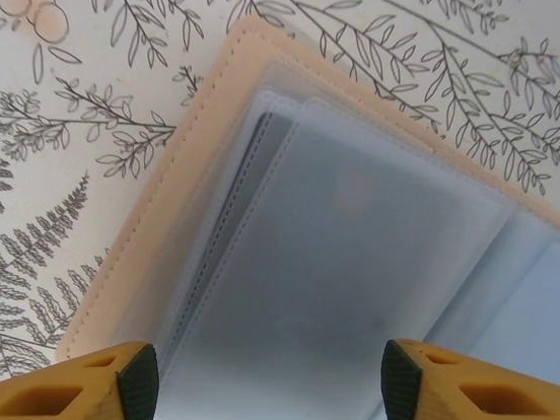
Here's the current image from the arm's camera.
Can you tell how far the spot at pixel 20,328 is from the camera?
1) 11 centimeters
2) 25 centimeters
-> 1
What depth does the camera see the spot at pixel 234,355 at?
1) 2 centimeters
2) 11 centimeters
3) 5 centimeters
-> 2
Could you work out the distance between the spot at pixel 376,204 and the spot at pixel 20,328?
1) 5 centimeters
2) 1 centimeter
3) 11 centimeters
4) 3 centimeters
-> 3
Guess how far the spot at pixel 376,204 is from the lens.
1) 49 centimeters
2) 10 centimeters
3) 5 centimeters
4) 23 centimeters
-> 2
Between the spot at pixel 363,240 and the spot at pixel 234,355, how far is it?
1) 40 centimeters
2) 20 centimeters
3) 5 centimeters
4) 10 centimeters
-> 3
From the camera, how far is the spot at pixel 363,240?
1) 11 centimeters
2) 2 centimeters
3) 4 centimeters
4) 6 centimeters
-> 1
